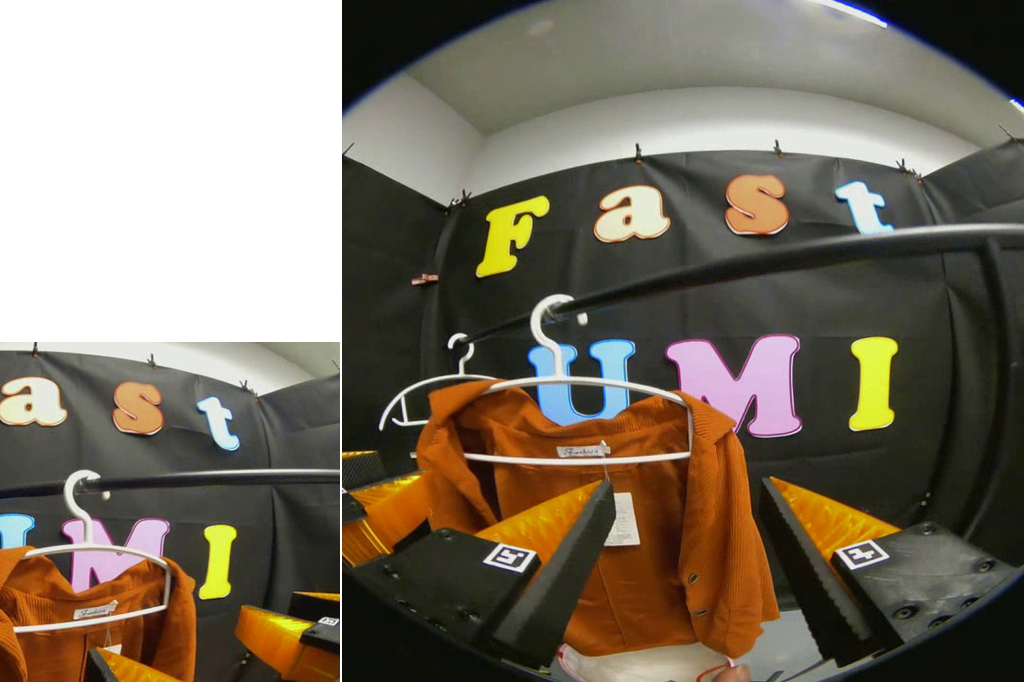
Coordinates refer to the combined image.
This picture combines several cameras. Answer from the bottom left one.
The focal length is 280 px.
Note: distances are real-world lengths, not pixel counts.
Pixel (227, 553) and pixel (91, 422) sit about 72.7 centimeters from each other.
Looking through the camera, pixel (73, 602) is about 30.0 centimeters away.
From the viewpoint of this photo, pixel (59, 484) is 30.7 centimeters away.
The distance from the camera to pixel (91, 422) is 88.6 centimeters.
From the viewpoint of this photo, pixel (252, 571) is 112.4 centimeters away.
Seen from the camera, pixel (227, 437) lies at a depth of 113.7 centimeters.
